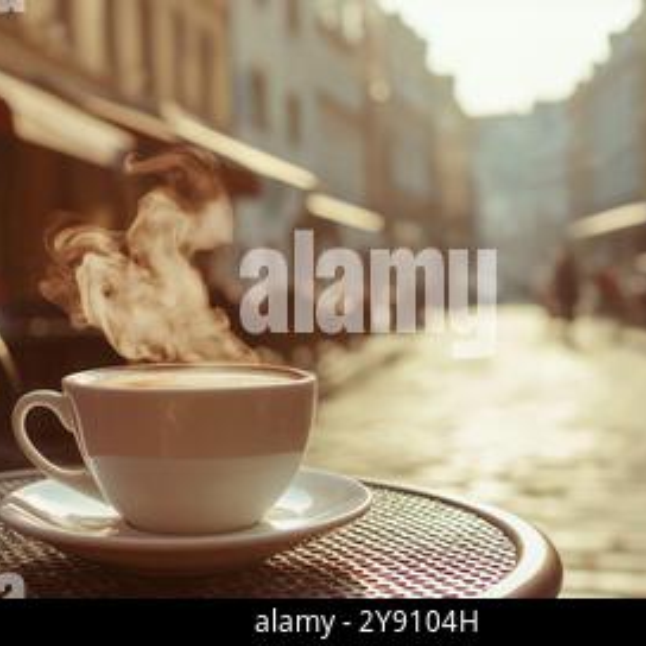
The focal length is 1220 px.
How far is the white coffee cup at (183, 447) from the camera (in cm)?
100.9
